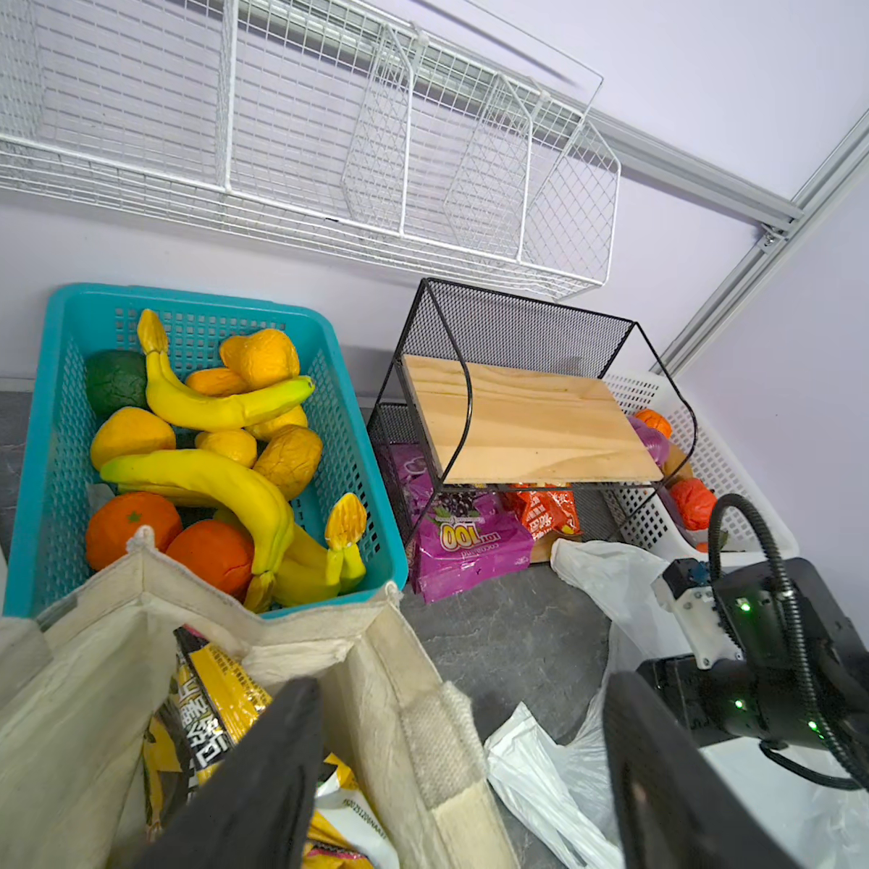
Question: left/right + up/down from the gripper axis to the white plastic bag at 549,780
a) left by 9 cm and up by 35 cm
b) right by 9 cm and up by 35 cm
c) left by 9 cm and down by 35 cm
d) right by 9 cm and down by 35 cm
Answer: d)

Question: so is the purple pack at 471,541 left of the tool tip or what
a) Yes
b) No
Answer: b)

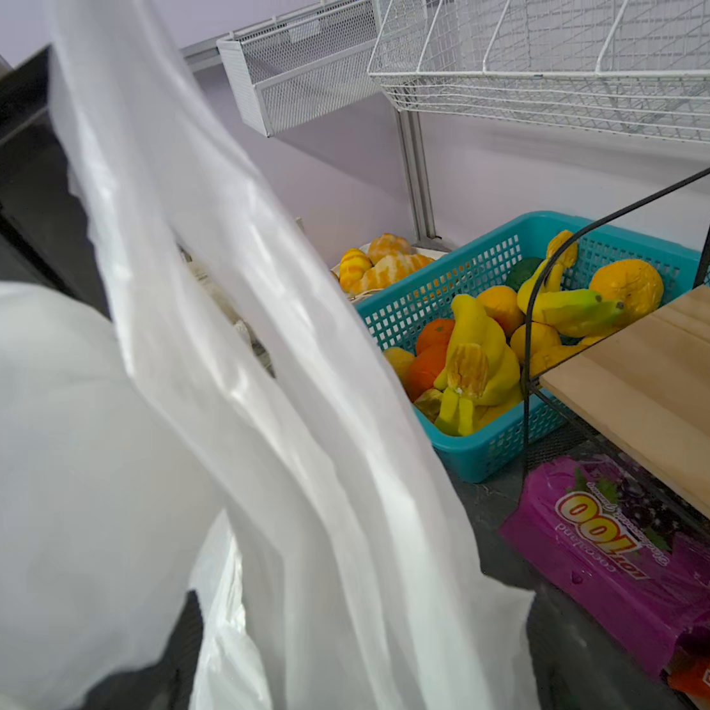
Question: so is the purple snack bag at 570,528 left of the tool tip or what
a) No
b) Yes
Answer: a)

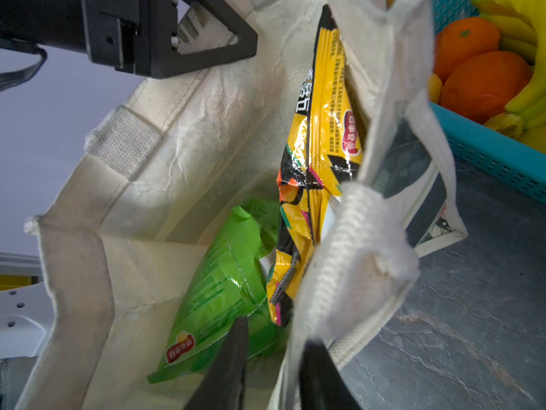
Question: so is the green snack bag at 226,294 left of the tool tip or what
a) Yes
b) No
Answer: a)

